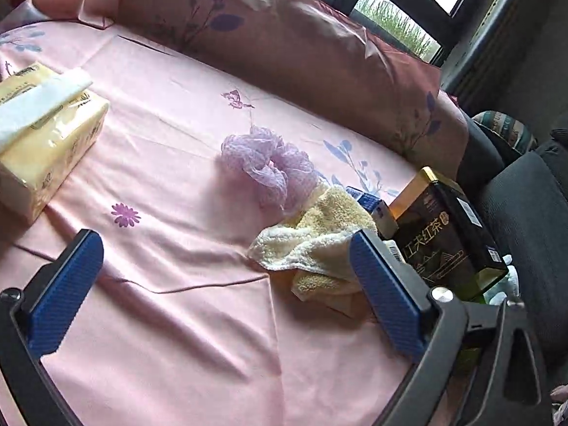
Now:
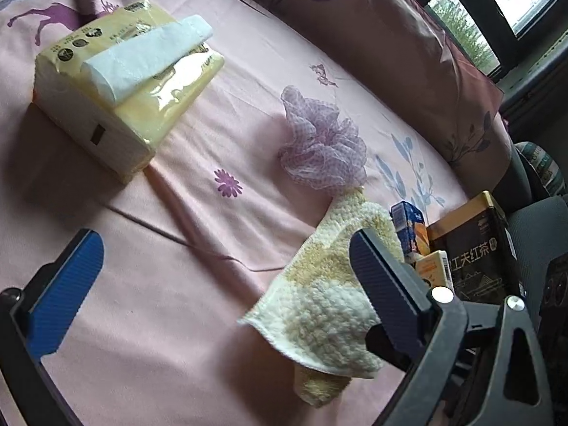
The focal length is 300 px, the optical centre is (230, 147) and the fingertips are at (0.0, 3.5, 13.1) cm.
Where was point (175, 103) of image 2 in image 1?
[51, 147]
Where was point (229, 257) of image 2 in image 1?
[124, 280]
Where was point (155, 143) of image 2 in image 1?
[34, 182]
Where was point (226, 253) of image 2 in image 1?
[121, 277]
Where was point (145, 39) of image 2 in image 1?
[24, 97]
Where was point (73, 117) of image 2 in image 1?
out of view
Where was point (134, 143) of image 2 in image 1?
[17, 185]
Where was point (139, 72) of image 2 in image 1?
[15, 125]
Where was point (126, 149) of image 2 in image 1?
[16, 192]
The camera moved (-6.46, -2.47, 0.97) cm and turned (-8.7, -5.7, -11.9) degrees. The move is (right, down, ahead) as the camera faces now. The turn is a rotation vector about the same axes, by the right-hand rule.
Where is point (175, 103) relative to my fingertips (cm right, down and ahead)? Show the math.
Same point in image 1: (51, 147)
Lens distortion: too large to triangulate
Depth by eye ≈ 17.3 cm
Right of the camera = (x - centre x) * depth / focal length = (175 - 230) * 17.3 / 300 = -3.2 cm
Down from the camera = (y - centre y) * depth / focal length = (103 - 147) * 17.3 / 300 = -2.5 cm
From the fingertips = (right, down, depth) - fingertips = (-3.2, -2.5, 17.3) - (0.0, 3.5, 13.1) = (-3.2, -6.0, 4.2) cm
Would the fingertips close on that exact spot? no
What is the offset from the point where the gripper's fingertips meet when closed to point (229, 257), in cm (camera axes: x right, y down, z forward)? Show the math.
Same point in image 1: (124, 280)
Lens distortion: too large to triangulate
Depth by eye ≈ 18.4 cm
Right of the camera ≈ -0.1 cm
Down from the camera ≈ 7.1 cm
From the fingertips = (right, down, depth) - fingertips = (-0.1, 7.1, 18.4) - (0.0, 3.5, 13.1) = (-0.1, 3.6, 5.3) cm
Would the fingertips close on that exact spot? no
